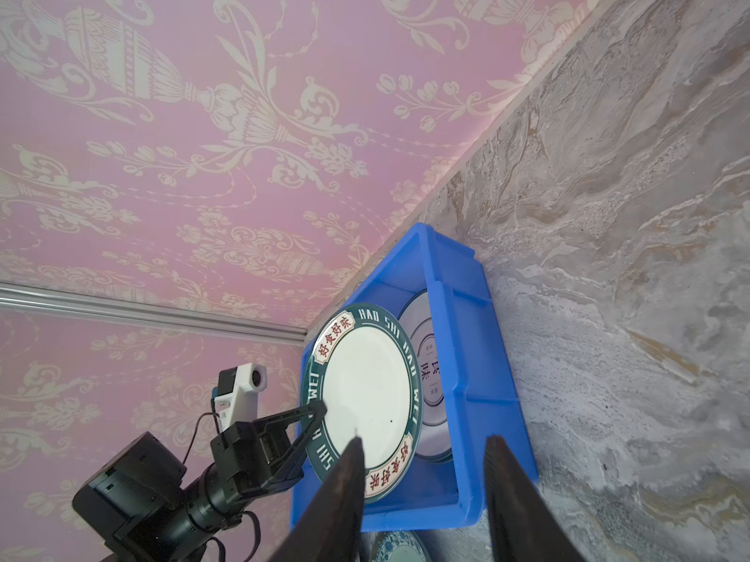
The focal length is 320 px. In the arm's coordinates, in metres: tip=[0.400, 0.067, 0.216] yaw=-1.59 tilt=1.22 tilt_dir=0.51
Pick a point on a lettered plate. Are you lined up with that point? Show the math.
Lettered plate: pixel (362, 373)
Going straight down, the gripper lands at: (673, 449)
Error right in the image ≈ -0.236 m
Error up in the image ≈ 0.070 m
Image right, in the arm's axes = (cos(yaw), sin(yaw)) = (cos(-1.59), sin(-1.59)) = (-0.019, -1.000)
Image up, in the arm's axes = (-sin(yaw), cos(yaw)) = (1.000, -0.019)
Move = error right × image right + error up × image up = -0.236 × (-0.019, -1.000) + 0.070 × (1.000, -0.019) = (0.074, 0.235) m
Goal = tip + move = (0.400, 0.067) + (0.074, 0.235) = (0.474, 0.302) m
Distance to move = √(0.074² + 0.235²) = 0.246 m
Lined up (within 0.02 m)? 0.246 ≥ 0.02, so no
